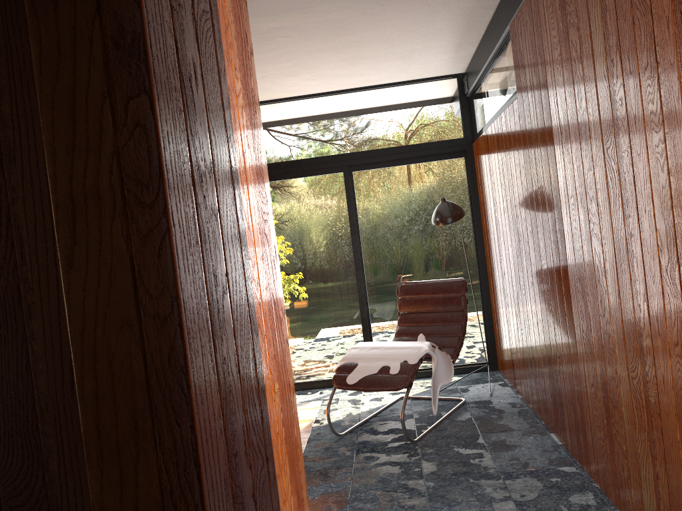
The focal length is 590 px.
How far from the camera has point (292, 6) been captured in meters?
3.23

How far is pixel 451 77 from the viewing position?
5062 millimetres

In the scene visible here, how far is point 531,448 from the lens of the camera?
10.8 ft

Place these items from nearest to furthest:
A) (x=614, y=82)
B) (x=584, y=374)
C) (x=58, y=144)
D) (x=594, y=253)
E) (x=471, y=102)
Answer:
(x=58, y=144) → (x=614, y=82) → (x=594, y=253) → (x=584, y=374) → (x=471, y=102)

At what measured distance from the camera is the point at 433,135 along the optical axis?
16.7 feet

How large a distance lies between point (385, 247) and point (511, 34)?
7.49 ft

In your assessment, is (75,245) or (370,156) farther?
(370,156)

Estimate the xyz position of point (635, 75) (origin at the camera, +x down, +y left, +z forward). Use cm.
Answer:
(-57, -93, 187)

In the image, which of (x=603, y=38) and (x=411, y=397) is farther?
(x=411, y=397)

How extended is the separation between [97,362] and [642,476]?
7.03ft

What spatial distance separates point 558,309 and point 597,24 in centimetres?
146

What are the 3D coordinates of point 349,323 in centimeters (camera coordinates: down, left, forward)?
(60, -8, 520)

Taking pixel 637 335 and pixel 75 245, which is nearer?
pixel 75 245

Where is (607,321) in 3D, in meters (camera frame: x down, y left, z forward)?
(0.27, -1.07, 2.37)

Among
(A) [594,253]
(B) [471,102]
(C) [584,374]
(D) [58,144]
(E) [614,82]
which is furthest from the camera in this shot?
(B) [471,102]

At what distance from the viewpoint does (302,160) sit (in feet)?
17.0

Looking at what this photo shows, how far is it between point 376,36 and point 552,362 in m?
2.32

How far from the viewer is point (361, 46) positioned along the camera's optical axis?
4.05 m

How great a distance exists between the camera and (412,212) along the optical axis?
5176 mm

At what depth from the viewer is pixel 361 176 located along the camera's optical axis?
520cm

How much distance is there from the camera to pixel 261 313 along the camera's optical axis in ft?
3.97

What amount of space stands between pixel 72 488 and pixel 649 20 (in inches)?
78.9

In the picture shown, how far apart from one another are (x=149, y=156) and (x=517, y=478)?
2.74m
